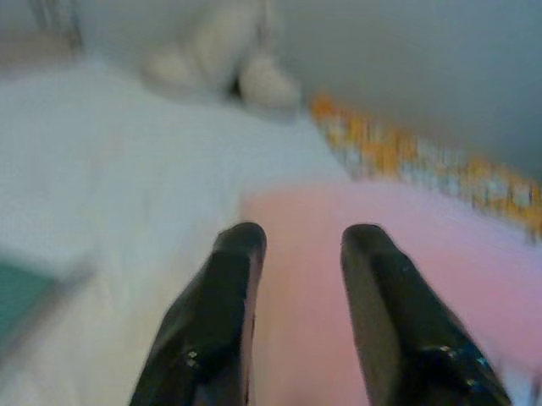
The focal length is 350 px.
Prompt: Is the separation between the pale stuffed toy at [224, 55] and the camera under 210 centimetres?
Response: Yes.

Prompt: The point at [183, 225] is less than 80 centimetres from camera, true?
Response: Yes.

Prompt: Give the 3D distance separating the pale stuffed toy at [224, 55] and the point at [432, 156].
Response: 65.2 centimetres.

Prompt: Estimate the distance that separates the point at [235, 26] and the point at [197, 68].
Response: 15.8 centimetres.

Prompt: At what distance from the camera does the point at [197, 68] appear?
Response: 97.0 centimetres.

